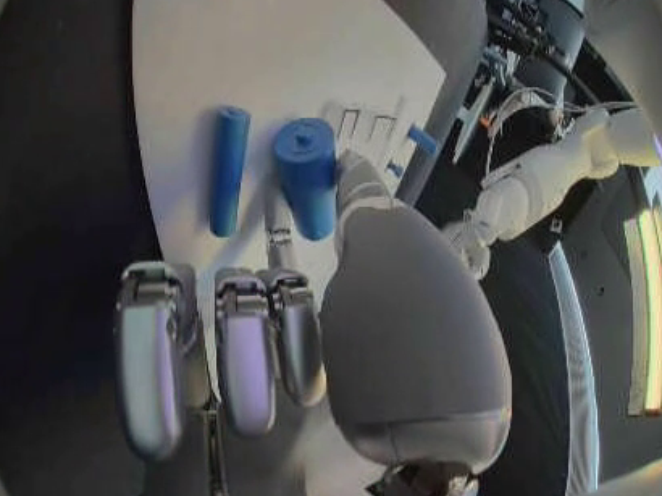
* **depth to the blue cylinder near (231, 130):** 7.8 centimetres
* **max dimension of the blue cylinder near (231, 130):** 4.9 centimetres
